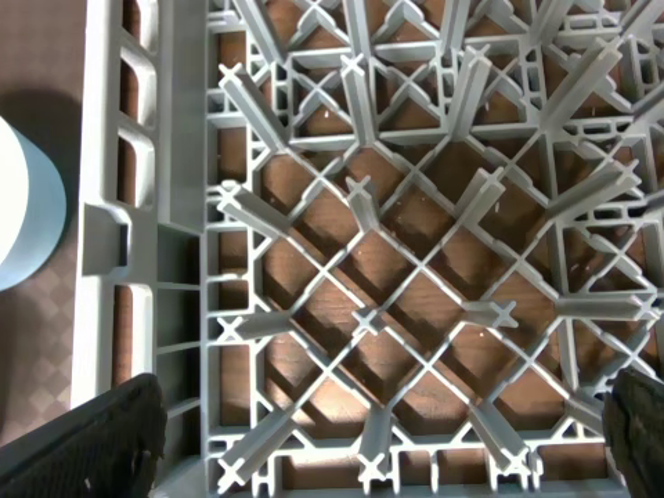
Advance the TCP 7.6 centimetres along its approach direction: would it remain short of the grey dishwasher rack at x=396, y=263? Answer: Yes
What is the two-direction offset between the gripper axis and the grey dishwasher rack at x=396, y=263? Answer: Right: 1.0 centimetres / down: 4.4 centimetres
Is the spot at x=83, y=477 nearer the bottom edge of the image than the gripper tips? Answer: Yes
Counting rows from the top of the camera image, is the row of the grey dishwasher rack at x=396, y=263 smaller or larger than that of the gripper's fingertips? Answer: Smaller
